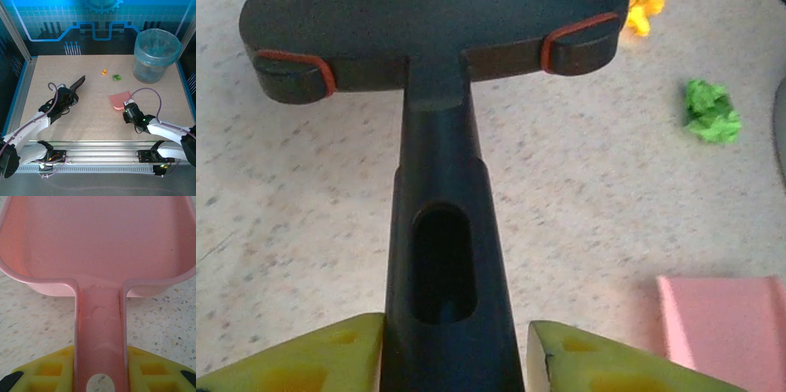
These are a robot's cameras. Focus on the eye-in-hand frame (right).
> Guess how far the dustpan at pixel (735, 338) is from the lens. Reply in plain English.
The photo places the dustpan at pixel (735, 338) at a depth of 35.2 cm.
> Guess how far the green scrap at pixel (711, 109) is from the lens. Reply in plain English.
The photo places the green scrap at pixel (711, 109) at a depth of 37.6 cm.
> Guess how far the orange scrap at pixel (647, 8) is from the lens. Reply in plain English.
The photo places the orange scrap at pixel (647, 8) at a depth of 37.5 cm.
